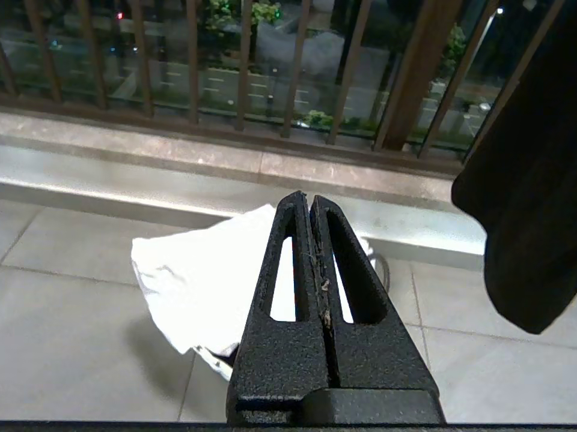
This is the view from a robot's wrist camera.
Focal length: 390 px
Distance of the garment at (x=196, y=288) from camera < 19 inches? Yes or no?
no
Camera distance of point (x=316, y=141), in inches? Just the number.
42.5
If I'm looking through this camera, how far away is point (x=427, y=258), in inches? Just the number.
48.1
does the camera sit more than 76 inches from point (x=106, y=253)
Yes or no?
no
